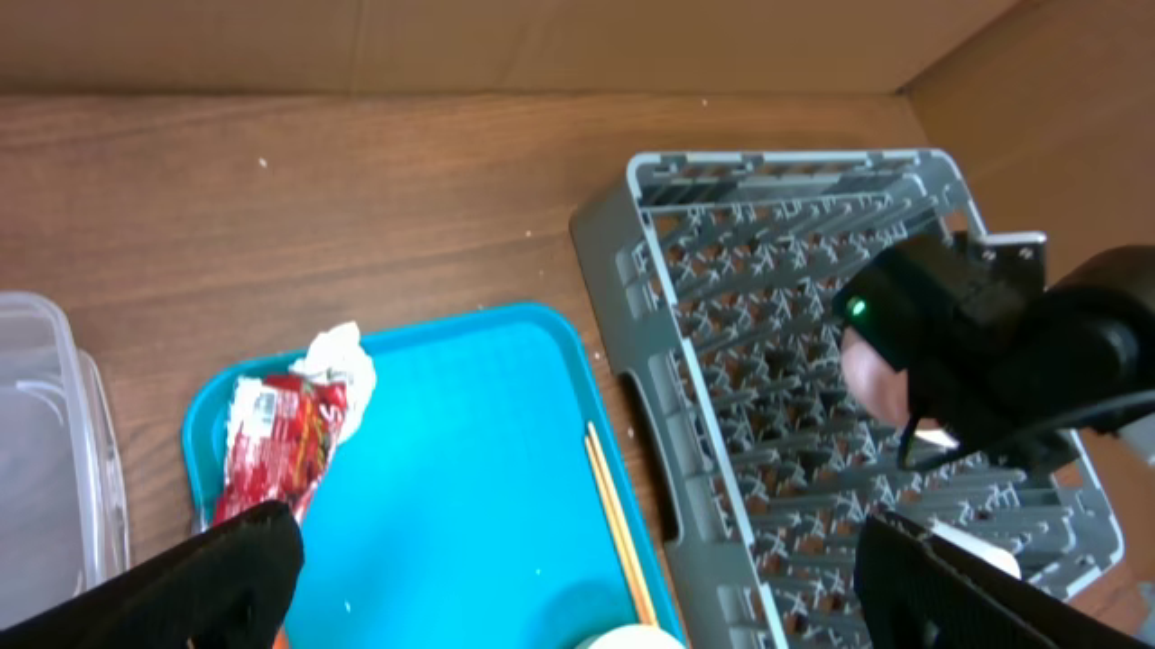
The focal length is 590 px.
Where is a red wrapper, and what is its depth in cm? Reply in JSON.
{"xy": [286, 417], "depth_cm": 39.1}
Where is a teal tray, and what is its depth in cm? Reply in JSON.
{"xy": [462, 557], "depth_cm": 44.0}
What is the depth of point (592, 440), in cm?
50.8
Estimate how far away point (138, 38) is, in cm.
40.6
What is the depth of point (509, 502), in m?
0.467
